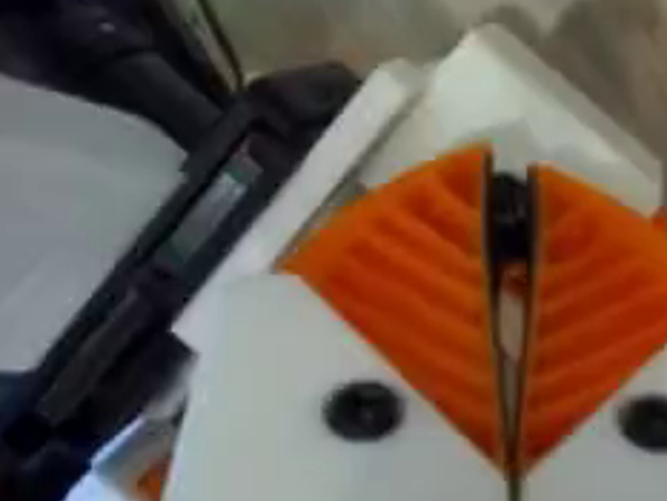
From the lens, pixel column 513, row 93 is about 19.9 centimetres away.
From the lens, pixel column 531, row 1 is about 36.3 centimetres away.
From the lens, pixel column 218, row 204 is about 21.4 centimetres away.
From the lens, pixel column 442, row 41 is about 38.2 centimetres away.
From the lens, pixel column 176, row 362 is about 25.0 centimetres away.
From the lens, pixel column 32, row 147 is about 19.9 centimetres away.
